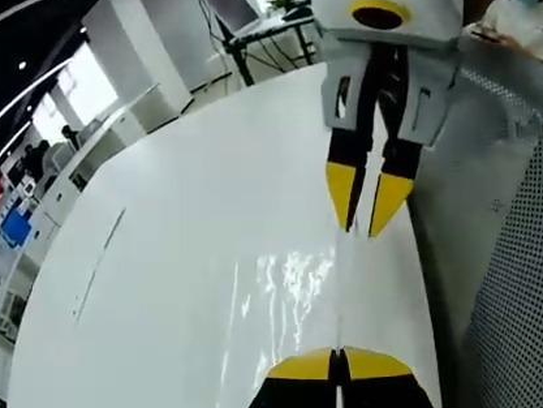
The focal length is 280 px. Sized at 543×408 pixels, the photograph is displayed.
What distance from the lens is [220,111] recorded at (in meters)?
0.74

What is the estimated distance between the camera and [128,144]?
2.87 meters

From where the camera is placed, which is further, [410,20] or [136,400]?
[136,400]

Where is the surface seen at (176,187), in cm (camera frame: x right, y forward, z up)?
(-19.2, 53.0, 3.5)

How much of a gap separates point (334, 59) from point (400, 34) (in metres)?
0.05

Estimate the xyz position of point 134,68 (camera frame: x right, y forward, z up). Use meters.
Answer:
(-2.299, 3.645, 2.133)

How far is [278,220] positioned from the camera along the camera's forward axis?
1.083ft

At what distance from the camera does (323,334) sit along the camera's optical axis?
0.21 metres

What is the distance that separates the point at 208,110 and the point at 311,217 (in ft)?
2.10

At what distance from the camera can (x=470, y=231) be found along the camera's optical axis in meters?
0.21

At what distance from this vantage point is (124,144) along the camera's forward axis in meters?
2.82

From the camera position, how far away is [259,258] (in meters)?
0.30

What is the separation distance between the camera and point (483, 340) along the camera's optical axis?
0.481 ft

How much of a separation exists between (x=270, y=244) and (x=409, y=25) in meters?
0.26

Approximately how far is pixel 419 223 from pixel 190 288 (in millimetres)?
276

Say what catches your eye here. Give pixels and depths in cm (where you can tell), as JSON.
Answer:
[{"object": "white table", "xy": [168, 299], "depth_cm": 32.7}, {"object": "clear resealable bag", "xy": [288, 286]}]

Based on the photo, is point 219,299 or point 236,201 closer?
point 219,299

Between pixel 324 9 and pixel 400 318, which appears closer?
pixel 324 9
